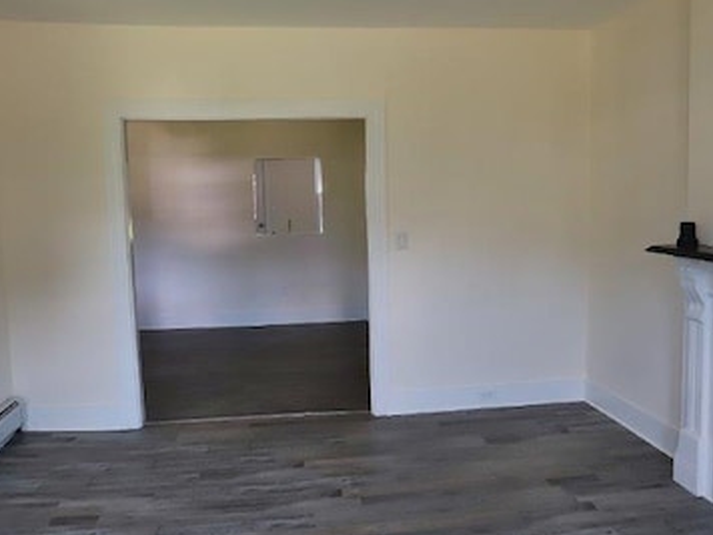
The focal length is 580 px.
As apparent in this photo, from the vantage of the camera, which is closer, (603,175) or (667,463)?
(667,463)

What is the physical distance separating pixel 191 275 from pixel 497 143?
171 inches

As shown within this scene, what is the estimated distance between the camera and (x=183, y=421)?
384 cm

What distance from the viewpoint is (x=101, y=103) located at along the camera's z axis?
11.4ft

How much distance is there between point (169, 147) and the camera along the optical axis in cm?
665

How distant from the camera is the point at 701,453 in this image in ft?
8.77

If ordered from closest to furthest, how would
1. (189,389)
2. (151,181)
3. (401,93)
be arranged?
(401,93)
(189,389)
(151,181)

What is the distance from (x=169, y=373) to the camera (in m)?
4.97

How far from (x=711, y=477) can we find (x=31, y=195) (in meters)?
3.95

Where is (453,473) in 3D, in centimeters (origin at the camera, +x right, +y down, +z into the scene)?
(50, 106, 301)

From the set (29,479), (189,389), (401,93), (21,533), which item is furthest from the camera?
(189,389)

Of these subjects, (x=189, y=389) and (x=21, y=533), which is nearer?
(x=21, y=533)

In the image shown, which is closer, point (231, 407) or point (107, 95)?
point (107, 95)

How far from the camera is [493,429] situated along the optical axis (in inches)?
140

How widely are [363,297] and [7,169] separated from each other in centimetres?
430

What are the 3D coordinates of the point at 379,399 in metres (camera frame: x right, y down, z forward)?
(0.15, 0.87, 3.84)

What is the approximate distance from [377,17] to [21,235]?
2.50 m

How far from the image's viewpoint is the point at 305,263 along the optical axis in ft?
22.9

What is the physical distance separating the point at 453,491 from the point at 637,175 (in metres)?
2.02

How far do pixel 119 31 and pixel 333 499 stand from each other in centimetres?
290

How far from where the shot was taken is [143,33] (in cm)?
344

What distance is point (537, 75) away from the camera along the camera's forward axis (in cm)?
369

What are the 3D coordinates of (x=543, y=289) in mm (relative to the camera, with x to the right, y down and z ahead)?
(1268, 145, 3885)
